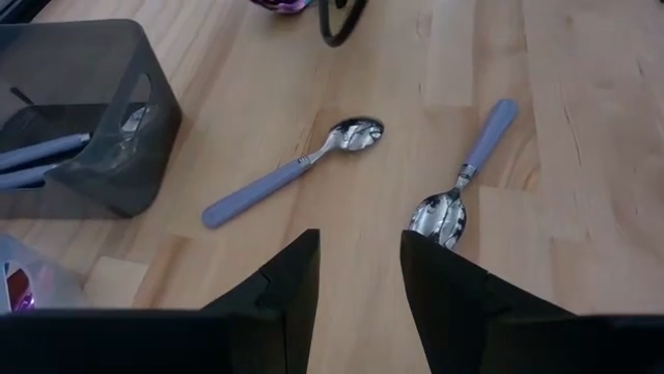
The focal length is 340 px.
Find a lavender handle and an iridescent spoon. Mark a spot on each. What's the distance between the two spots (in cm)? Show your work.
Lavender handle: at (239, 202), depth ≈ 26.1 cm
Iridescent spoon: at (356, 133), depth ≈ 28.3 cm
Gap in the image plane ≈ 10.8 cm
Depth gap = 28.3 - 26.1 = 2.2 cm
Straight-line distance = sqrt(gap in the image plane^2 + depth gap^2) = sqrt(10.8^2 + 2.2^2) = 11.0 cm
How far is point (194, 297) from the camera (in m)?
0.233
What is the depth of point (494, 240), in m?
0.238
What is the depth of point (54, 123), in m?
0.320
